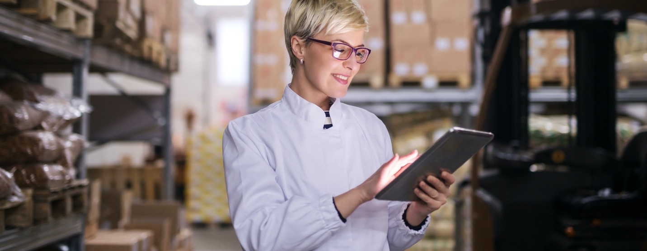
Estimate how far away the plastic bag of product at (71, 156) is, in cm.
331.4
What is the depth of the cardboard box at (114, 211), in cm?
455.1
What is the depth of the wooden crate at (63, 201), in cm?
314.5
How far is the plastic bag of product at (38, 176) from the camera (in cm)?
291.2
